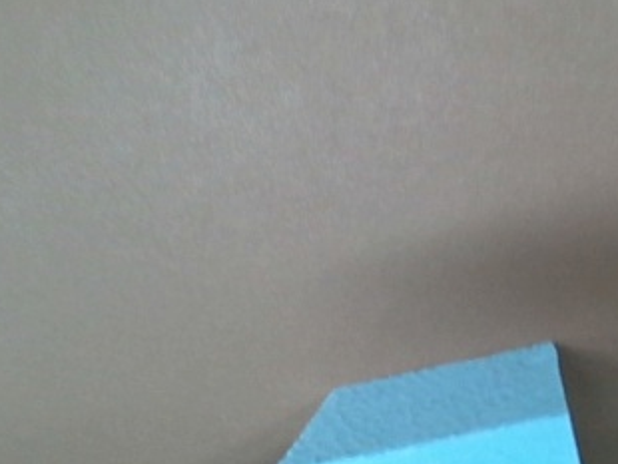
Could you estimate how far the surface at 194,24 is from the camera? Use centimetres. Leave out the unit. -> 21.1
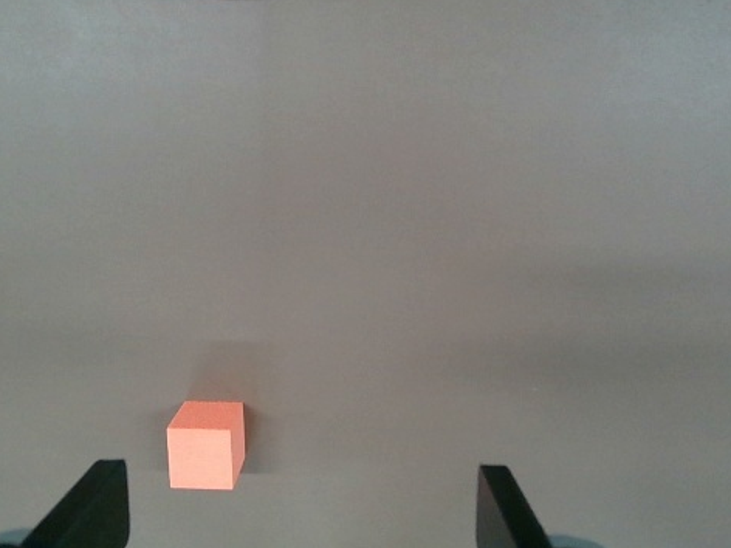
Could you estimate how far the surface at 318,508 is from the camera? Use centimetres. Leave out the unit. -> 63.8
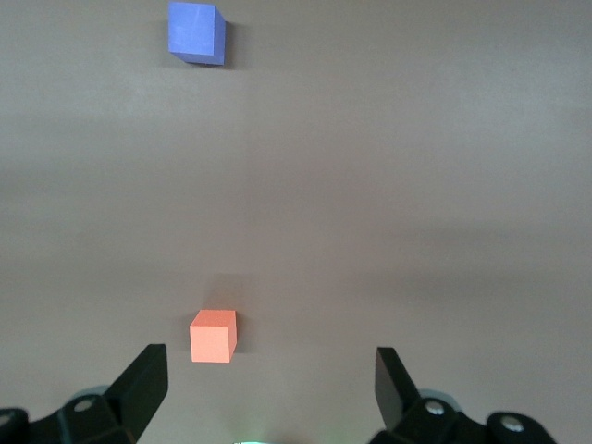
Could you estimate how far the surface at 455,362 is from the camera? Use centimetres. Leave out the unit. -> 61.9
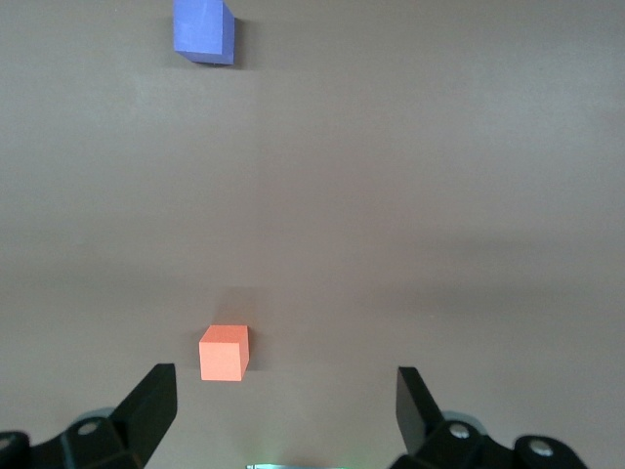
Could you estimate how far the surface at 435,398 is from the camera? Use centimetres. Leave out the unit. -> 62.8
